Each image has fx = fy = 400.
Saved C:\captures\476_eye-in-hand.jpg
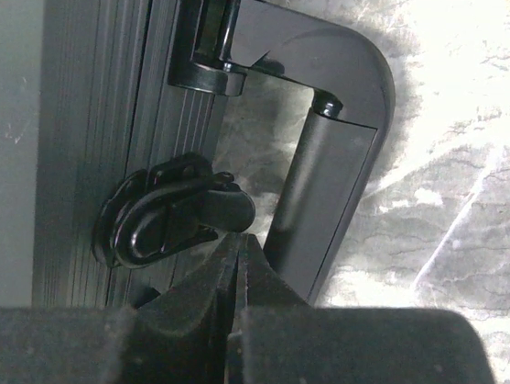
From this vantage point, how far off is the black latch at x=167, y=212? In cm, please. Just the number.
12.1
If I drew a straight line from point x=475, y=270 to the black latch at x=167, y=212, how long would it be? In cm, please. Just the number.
10.6
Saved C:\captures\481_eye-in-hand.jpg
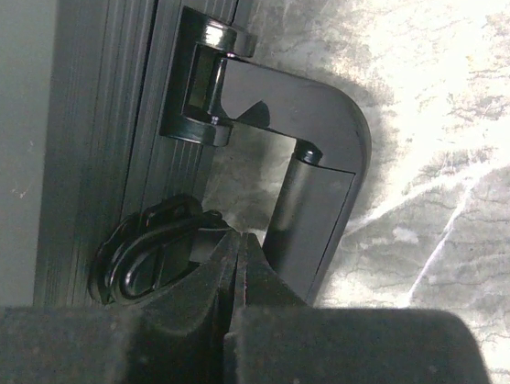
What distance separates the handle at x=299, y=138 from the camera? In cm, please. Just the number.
12.4
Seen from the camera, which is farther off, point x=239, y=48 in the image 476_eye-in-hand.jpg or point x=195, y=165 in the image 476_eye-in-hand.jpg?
point x=195, y=165 in the image 476_eye-in-hand.jpg
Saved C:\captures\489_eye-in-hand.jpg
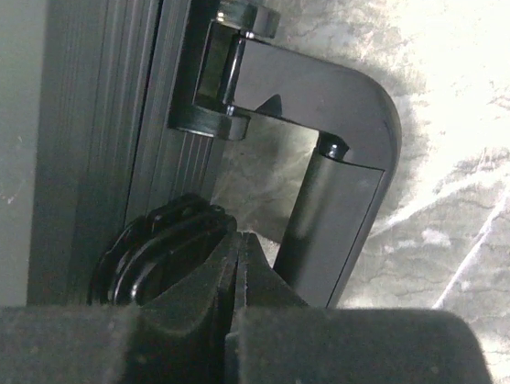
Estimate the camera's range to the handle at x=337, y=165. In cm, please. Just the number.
11.6
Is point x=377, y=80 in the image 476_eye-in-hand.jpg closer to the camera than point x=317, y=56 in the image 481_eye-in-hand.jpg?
yes
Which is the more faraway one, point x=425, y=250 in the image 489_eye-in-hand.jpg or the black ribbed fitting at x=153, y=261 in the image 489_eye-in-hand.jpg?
point x=425, y=250 in the image 489_eye-in-hand.jpg
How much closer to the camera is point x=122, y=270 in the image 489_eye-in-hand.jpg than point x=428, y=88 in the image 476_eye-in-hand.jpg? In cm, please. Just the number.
2.2
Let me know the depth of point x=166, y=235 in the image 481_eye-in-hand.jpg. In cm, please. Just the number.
13.0
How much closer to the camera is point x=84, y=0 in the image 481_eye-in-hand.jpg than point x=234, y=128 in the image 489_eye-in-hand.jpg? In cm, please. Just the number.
2.2
